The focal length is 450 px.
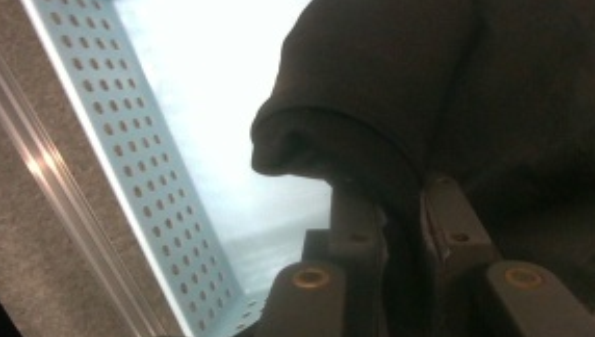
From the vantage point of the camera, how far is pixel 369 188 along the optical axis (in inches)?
3.70

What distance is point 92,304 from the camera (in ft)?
3.940

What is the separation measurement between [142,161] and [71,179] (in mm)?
905

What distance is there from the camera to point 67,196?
1.140 metres

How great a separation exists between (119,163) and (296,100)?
0.239m

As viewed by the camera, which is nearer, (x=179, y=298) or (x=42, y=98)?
(x=179, y=298)

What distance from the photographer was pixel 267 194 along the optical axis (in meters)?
0.371

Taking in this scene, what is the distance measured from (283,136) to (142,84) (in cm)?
29.4

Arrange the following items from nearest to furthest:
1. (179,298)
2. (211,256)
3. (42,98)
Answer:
(179,298)
(211,256)
(42,98)

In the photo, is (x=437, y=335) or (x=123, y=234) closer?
(x=437, y=335)

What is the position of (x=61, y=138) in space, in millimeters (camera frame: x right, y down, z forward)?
(-542, -69, 1110)

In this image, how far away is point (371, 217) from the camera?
0.088 meters

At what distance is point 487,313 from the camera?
67 mm

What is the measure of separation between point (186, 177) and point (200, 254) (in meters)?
0.063

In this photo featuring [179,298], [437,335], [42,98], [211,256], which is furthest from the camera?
[42,98]

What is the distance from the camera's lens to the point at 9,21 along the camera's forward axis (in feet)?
3.501

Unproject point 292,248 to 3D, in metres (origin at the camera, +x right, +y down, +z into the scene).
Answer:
(-0.003, 0.067, 0.376)

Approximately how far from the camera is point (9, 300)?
1232 millimetres

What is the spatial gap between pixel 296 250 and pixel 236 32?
178 mm

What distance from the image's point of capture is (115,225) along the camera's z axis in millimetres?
1142

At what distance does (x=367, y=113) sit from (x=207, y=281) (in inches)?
11.14

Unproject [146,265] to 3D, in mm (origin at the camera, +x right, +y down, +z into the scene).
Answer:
(-369, 240, 1156)

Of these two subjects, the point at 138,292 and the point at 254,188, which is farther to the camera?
the point at 138,292
